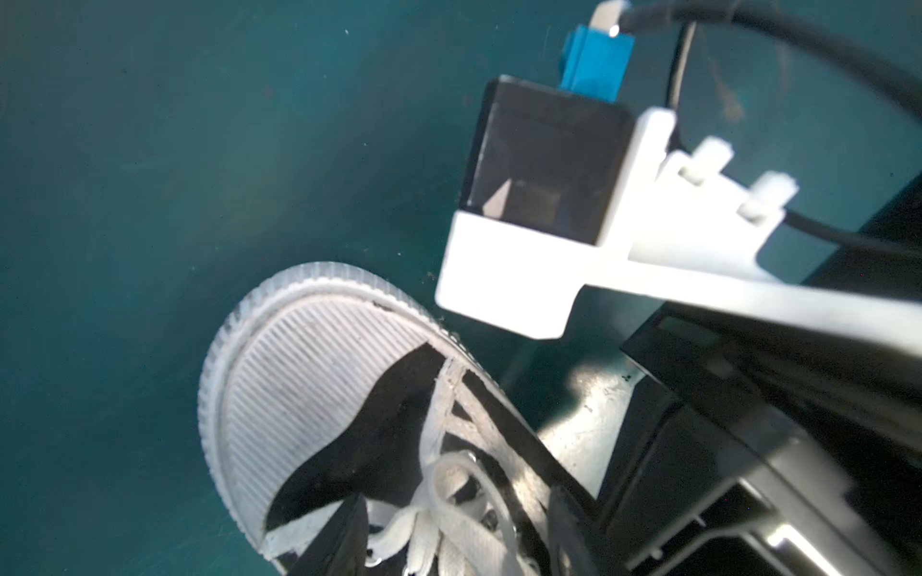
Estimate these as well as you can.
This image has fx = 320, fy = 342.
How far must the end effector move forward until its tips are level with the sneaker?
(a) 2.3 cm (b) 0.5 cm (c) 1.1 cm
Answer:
(a) 2.3 cm
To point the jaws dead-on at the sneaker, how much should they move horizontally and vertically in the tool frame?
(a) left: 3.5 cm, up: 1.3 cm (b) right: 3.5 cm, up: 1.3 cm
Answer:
(a) left: 3.5 cm, up: 1.3 cm
